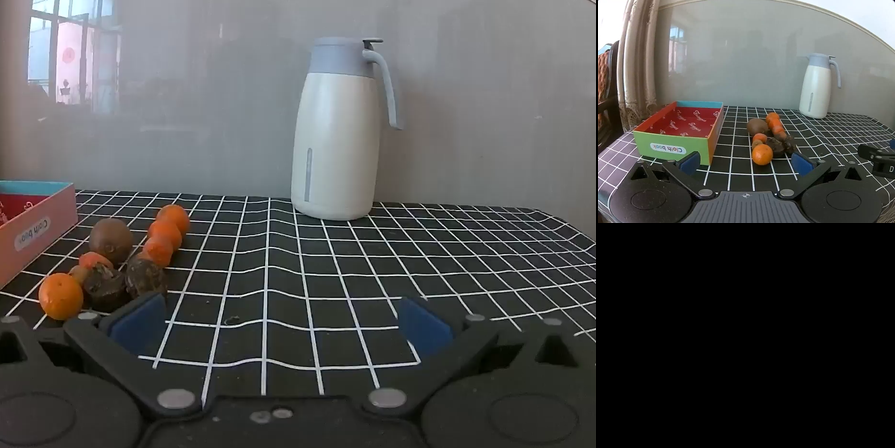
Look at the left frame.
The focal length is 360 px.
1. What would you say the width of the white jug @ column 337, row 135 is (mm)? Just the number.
126
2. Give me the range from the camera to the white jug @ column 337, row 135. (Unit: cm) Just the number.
49.1
